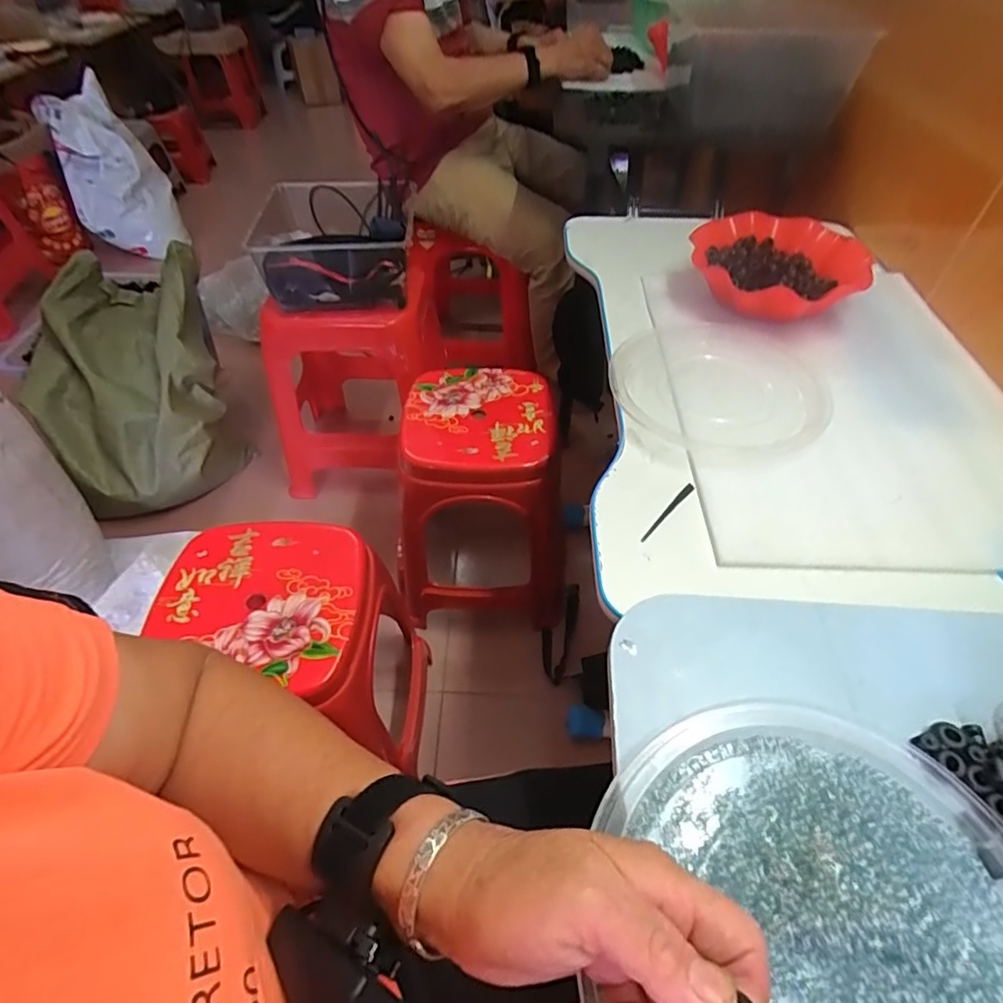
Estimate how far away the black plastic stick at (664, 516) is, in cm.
53.7
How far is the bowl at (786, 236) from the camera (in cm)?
73.6
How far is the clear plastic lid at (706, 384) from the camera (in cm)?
63.5
